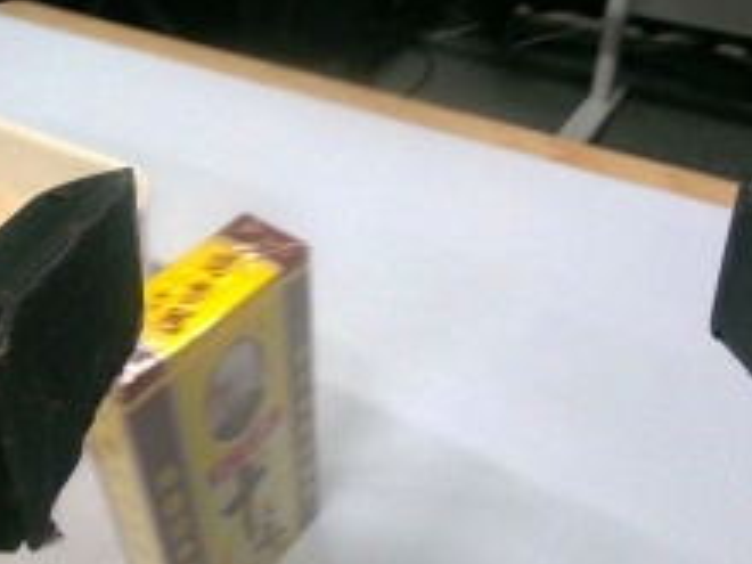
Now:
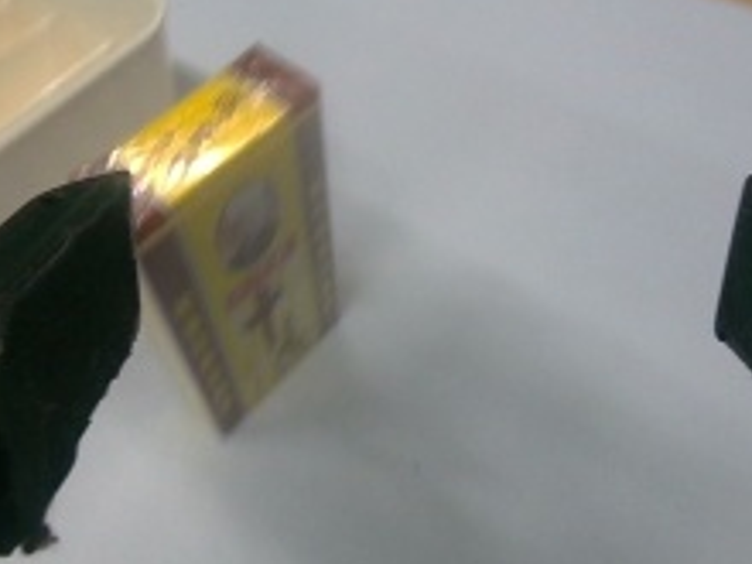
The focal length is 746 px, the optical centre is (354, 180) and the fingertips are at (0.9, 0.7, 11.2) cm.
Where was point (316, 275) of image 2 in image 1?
[297, 456]
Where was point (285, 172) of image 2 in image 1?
[273, 335]
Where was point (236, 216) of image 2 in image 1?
[225, 380]
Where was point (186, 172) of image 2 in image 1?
[178, 330]
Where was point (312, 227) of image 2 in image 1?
[296, 400]
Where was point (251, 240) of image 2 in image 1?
[236, 410]
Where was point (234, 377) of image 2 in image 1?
out of view
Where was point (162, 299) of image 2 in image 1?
[146, 470]
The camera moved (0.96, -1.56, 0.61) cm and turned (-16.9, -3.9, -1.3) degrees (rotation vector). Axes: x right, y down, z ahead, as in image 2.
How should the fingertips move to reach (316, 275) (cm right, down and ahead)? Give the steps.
Same point in image 1: (297, 456)
Lens distortion: small
Without the rotation = (297, 456) rotated by (16.9, 3.9, 1.3) degrees = (347, 223)
Disparity in y = 223 - 275 = -52 px
Pixels from centre = 223 - 180 = 43 px
Depth = (focal length * move down - pixels from centre * move ahead) / disparity = (746 * (-1.56) - 43 * 0.61) / (-52) = (-1163.76 - 26.23) / (-52) = -1189.99 / (-52) = 22.9 cm
Right of the camera = (x - centre x) * depth / focal length = (316 - 354) * 22.9 / 746 = -1.2 cm
Down from the camera = (y - centre y) * depth / focal length = (275 - 180) * 22.9 / 746 = 2.9 cm
Offset = (right, down, depth) - fingertips = (-1.2, 2.9, 22.9) - (0.9, 0.7, 11.2) = (-2.1, 2.2, 11.7) cm
If I closed now, would that point be between the fingertips? no
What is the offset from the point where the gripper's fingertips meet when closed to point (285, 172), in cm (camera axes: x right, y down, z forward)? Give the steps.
Same point in image 1: (273, 335)
Lens distortion: small
Without the rotation = (273, 335) rotated by (16.9, 3.9, 1.3) degrees = (324, 111)
Disparity in y = 111 - 172 = -61 px
Pixels from centre = 111 - 180 = -69 px
Depth = (focal length * move down - pixels from centre * move ahead) / disparity = (746 * (-1.56) - (-69) * 0.61) / (-61) = (-1163.76 - (-42.09)) / (-61) = -1121.67 / (-61) = 18.4 cm
Right of the camera = (x - centre x) * depth / focal length = (285 - 354) * 18.4 / 746 = -1.7 cm
Down from the camera = (y - centre y) * depth / focal length = (172 - 180) * 18.4 / 746 = -0.2 cm
Offset = (right, down, depth) - fingertips = (-1.7, -0.2, 18.4) - (0.9, 0.7, 11.2) = (-2.6, -0.9, 7.2) cm
If I closed now, would that point be between the fingertips? no
